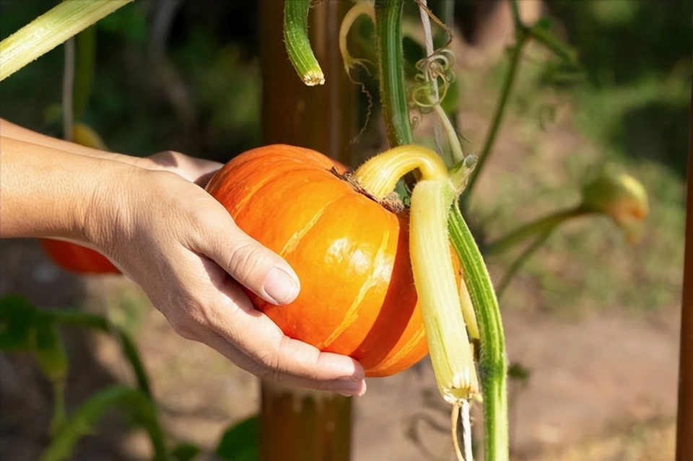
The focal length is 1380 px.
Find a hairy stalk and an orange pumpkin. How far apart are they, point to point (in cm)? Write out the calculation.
Hairy stalk: at (439, 291), depth ≈ 70.2 cm
Orange pumpkin: at (330, 255), depth ≈ 74.6 cm
Offset across the image ≈ 5.9 cm
Depth offset = 74.6 - 70.2 = 4.4 cm
Total distance = √(offset across the image² + depth offset²) = √(5.9² + 4.4²) = 7.4 cm
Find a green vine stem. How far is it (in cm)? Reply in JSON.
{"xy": [533, 229], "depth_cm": 116.6}
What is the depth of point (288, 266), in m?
0.73
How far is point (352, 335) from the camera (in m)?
0.76
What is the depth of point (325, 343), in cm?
76.5
